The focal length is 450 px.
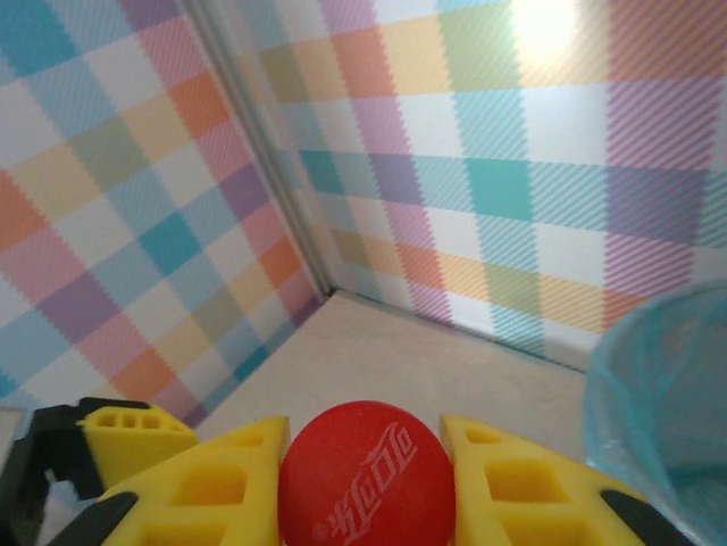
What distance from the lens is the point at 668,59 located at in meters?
0.382

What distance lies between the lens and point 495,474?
6.7cm

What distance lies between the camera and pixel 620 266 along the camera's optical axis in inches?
21.18

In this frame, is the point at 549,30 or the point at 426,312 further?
the point at 426,312

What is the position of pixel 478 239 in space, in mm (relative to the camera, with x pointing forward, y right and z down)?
(666, 180, -52)

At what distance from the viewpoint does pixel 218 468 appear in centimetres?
7.1

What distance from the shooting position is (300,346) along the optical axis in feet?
3.013

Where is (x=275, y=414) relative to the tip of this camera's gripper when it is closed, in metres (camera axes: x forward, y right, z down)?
(0.703, -0.149, 0.215)

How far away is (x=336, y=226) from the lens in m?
0.901

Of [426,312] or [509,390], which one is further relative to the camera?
[426,312]

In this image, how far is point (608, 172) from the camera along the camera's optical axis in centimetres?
47.7

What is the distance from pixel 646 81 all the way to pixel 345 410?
0.463 m

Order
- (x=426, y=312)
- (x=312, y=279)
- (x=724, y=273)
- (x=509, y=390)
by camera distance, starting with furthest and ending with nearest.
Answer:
(x=312, y=279)
(x=426, y=312)
(x=509, y=390)
(x=724, y=273)

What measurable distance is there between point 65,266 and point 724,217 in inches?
32.91

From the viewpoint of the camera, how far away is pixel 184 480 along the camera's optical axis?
0.070 metres

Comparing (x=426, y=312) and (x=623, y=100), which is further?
(x=426, y=312)

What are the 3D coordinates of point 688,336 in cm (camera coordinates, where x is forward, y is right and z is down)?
(39.2, 29.3, 5.5)

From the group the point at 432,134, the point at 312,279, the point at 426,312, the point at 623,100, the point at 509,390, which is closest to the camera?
the point at 623,100

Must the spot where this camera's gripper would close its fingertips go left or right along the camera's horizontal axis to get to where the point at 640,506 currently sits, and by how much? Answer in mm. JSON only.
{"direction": "right", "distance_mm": 36}

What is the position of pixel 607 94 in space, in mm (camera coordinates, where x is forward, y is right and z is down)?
(430, 242, -174)

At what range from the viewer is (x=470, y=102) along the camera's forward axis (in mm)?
531

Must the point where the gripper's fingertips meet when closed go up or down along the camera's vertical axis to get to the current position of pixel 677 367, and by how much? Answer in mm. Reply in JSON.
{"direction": "down", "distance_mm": 49}

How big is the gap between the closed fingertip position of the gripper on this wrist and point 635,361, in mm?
367

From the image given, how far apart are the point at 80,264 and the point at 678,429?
0.807 metres

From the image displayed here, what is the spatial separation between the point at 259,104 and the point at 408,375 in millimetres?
553

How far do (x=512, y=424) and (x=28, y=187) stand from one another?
764 mm
